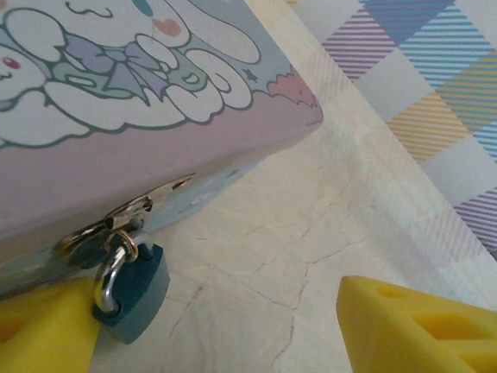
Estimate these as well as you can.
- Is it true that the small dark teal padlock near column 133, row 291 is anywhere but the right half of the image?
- Yes
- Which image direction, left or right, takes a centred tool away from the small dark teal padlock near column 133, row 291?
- Right
